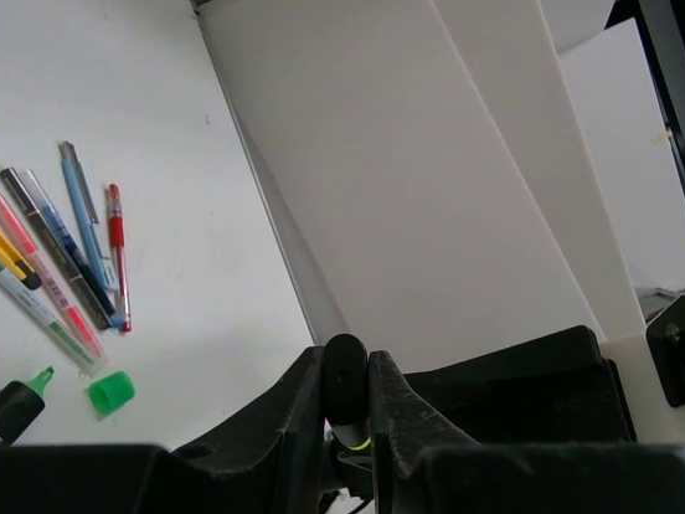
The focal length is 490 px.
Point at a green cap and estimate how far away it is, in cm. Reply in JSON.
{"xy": [109, 391], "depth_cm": 37.7}
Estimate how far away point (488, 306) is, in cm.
88.7
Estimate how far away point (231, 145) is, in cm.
77.4
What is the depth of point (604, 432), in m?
0.218
